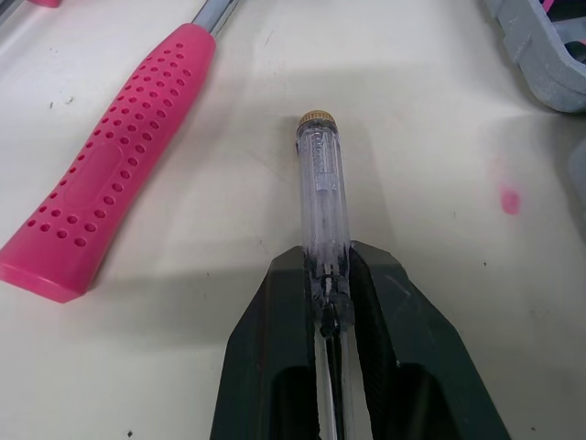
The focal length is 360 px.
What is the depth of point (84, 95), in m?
0.13
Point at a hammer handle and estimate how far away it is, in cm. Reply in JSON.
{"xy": [110, 165], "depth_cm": 10.6}
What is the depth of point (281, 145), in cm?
12.0
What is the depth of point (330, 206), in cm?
9.9
